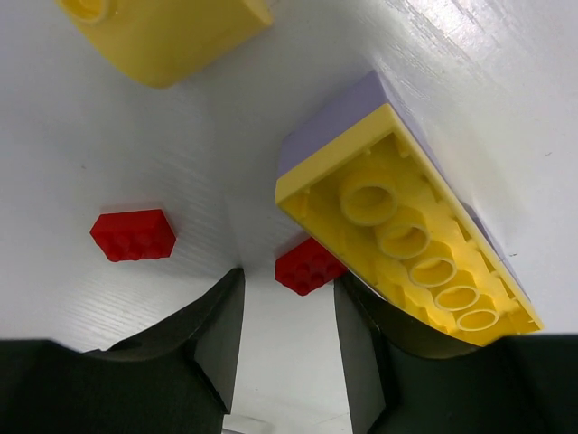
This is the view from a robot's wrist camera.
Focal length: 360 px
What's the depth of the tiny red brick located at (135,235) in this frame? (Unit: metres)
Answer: Roughly 0.123 m.
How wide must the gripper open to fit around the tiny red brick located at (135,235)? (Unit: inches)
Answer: Around 0.7 in across.
